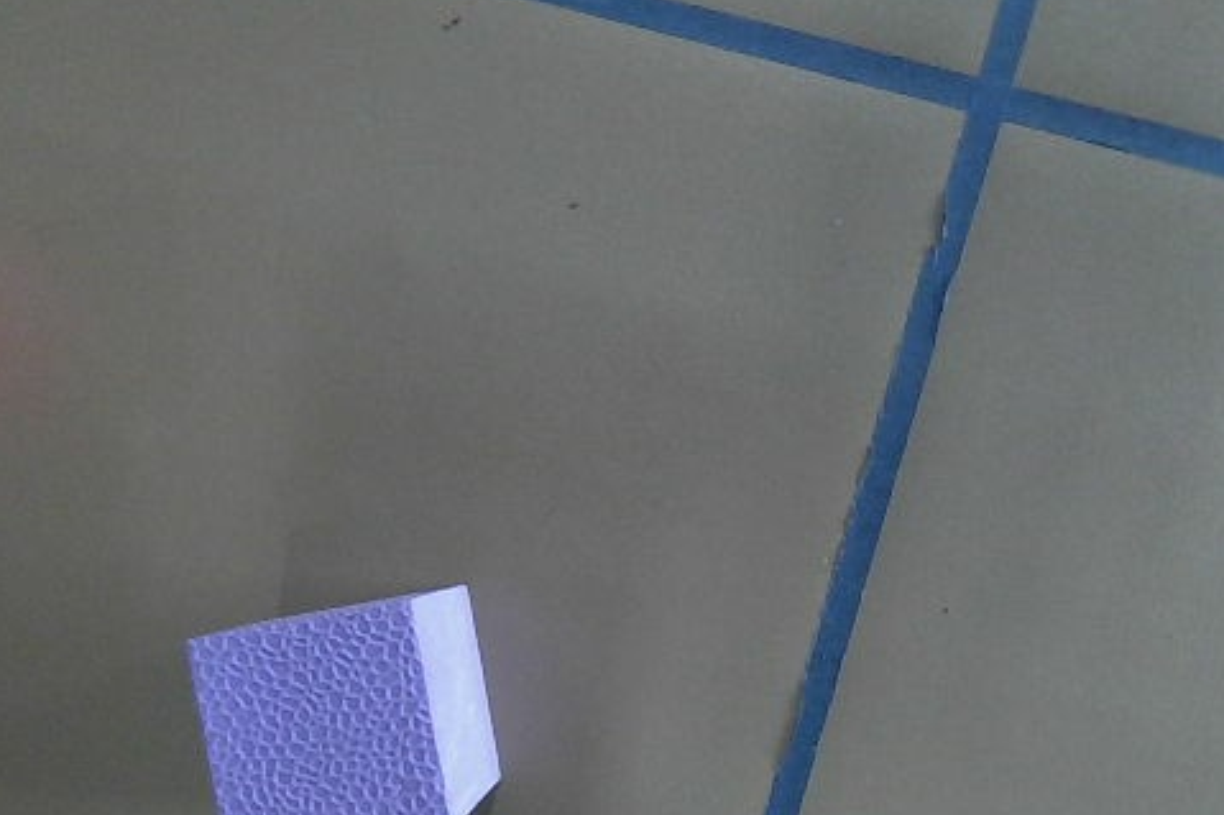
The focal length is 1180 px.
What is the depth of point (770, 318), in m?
0.348
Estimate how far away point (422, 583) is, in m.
0.359
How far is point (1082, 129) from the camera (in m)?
0.340
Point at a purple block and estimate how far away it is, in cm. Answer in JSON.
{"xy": [336, 724], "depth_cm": 30.1}
